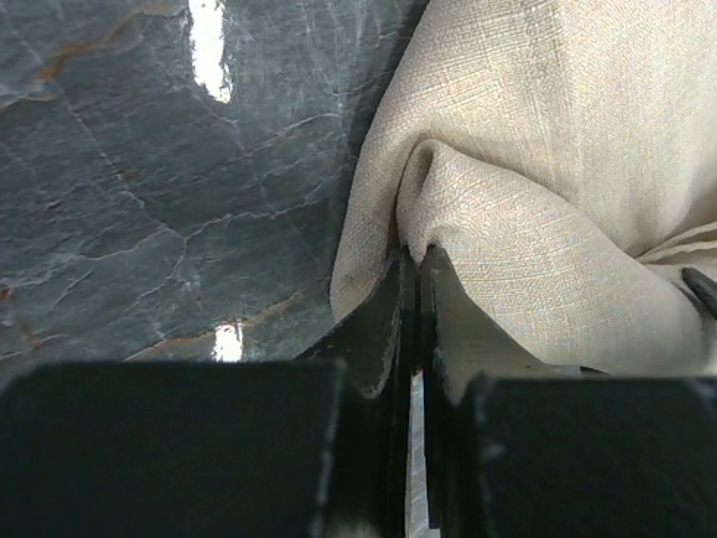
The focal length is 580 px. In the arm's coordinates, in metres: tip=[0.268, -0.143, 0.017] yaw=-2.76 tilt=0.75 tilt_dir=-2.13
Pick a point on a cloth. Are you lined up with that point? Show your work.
Cloth: pixel (610, 98)
Where the gripper would land if it went straight down: (392, 241)
Error right in the picture: about 0.086 m
Error up in the picture: about 0.025 m
Picture right, in the arm's axes = (cos(yaw), sin(yaw)) = (cos(-2.76), sin(-2.76)) = (-0.928, -0.372)
Picture up, in the arm's axes = (-sin(yaw), cos(yaw)) = (0.372, -0.928)
Move = error right * picture right + error up * picture up = 0.086 * (-0.928, -0.372) + 0.025 * (0.372, -0.928) = (-0.071, -0.055) m
New position = tip + move = (0.268, -0.143) + (-0.071, -0.055) = (0.197, -0.198) m
Distance to move = sqrt((-0.071)^2 + (-0.055)^2) = 0.090 m
Lined up (within 0.02 m)? 0.090 >= 0.02, so no
